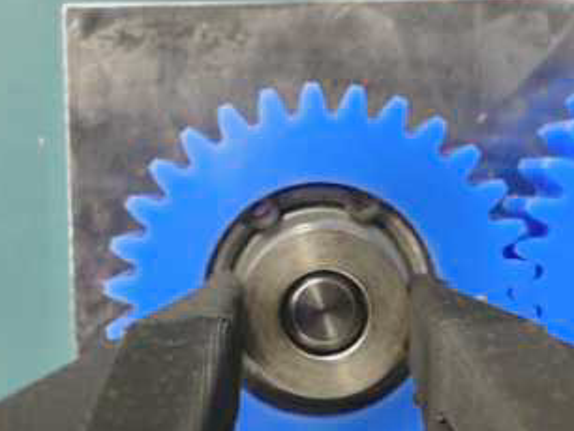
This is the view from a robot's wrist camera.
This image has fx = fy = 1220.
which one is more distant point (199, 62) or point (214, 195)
Point (199, 62), I'd say.

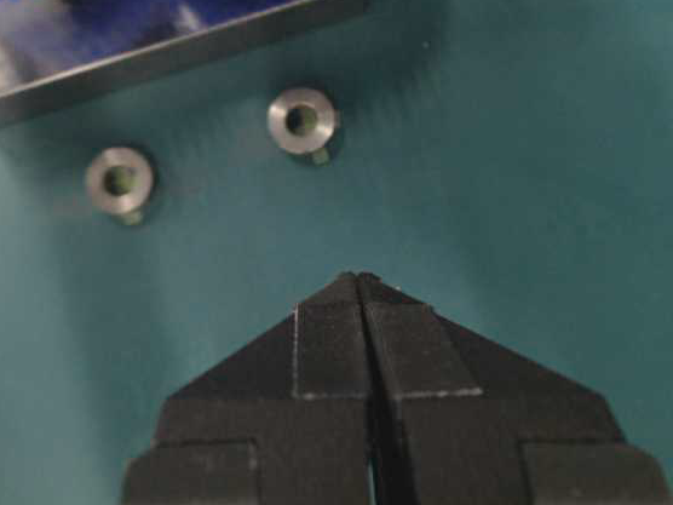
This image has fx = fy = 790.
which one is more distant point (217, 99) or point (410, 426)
Point (217, 99), I'd say.

